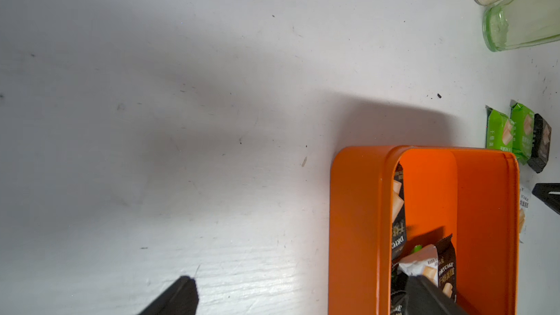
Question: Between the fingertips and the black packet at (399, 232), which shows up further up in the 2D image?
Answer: the black packet at (399, 232)

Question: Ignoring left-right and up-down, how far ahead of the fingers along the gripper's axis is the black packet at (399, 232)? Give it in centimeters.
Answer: 7.5

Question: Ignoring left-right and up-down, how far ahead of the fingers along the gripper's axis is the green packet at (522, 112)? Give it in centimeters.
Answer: 26.3

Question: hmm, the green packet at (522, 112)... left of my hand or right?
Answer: right

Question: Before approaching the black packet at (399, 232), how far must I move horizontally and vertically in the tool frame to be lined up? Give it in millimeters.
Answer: right by 76, down by 46

